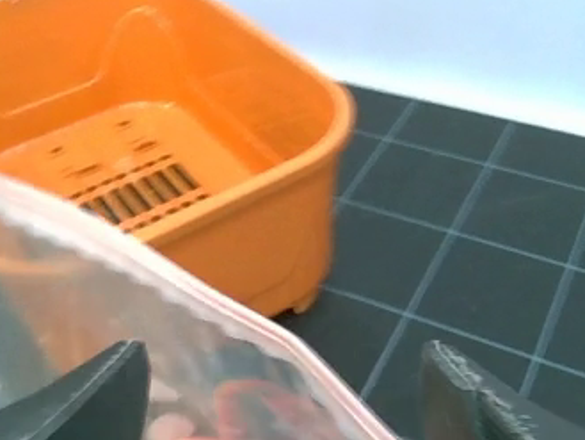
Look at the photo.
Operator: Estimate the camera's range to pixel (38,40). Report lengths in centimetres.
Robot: 68.0 centimetres
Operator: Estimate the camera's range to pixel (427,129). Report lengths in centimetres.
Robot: 74.5 centimetres
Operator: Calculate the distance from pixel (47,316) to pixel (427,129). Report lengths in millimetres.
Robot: 563 millimetres
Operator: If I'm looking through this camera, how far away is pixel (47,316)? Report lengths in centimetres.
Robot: 24.8 centimetres
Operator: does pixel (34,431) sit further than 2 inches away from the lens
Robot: yes
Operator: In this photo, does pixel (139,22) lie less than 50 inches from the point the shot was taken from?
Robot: yes
